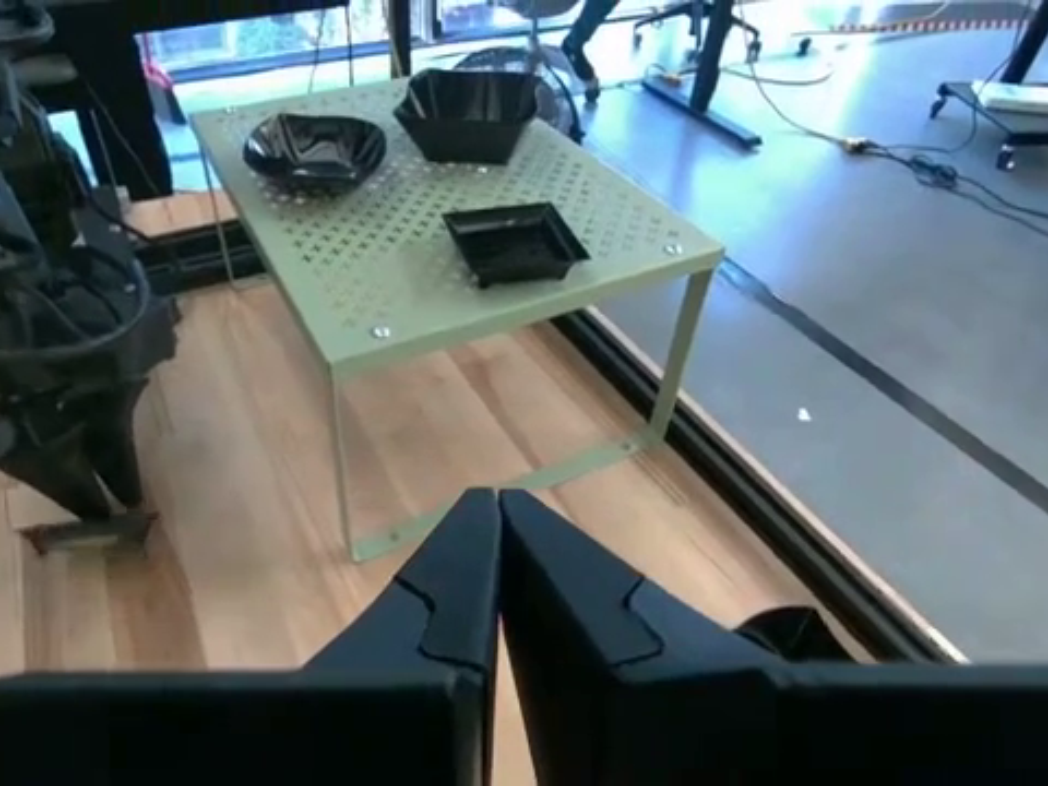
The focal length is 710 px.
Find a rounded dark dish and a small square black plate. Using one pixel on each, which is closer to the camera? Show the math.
Rounded dark dish: pixel (308, 151), depth ≈ 42.5 cm
Small square black plate: pixel (518, 243), depth ≈ 36.5 cm
Comparison: 36.5 < 42.5
Closer to the camera: small square black plate
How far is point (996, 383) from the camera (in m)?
1.856
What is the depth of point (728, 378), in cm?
186.1
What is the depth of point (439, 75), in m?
0.480
